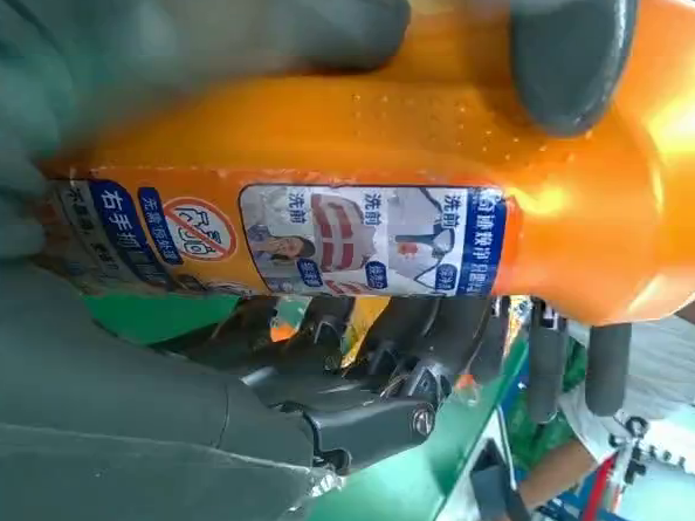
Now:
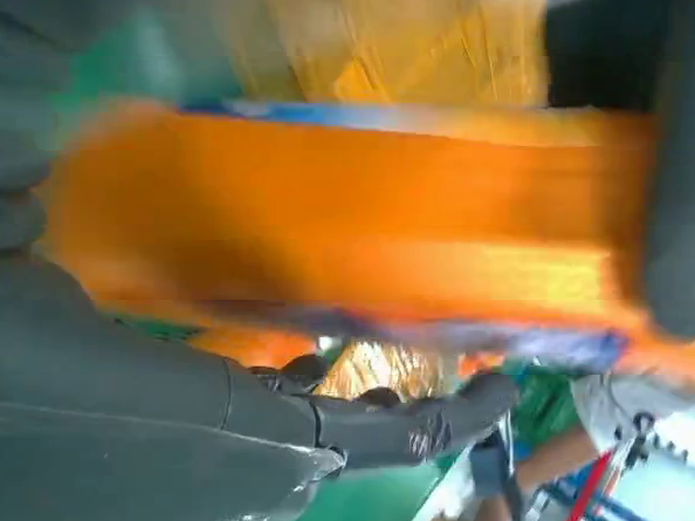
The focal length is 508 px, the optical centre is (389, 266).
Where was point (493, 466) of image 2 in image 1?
[494, 485]
